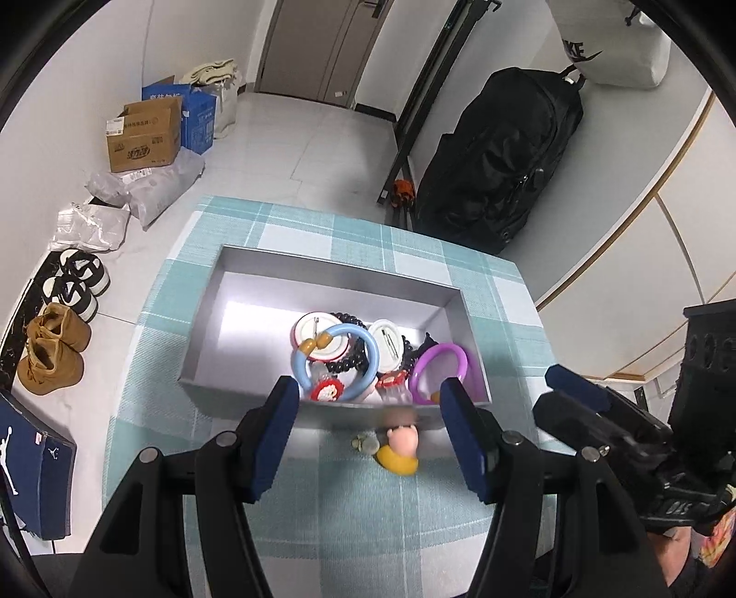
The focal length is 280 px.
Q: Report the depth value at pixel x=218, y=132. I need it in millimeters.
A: Approximately 1078mm
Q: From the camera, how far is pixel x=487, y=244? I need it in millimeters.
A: Approximately 484mm
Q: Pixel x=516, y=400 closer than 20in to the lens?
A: Yep
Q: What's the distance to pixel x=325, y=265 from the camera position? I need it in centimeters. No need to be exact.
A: Approximately 19cm
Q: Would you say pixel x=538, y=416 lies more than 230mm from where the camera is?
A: Nope
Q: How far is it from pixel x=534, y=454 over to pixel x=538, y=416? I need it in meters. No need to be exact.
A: Approximately 0.04m
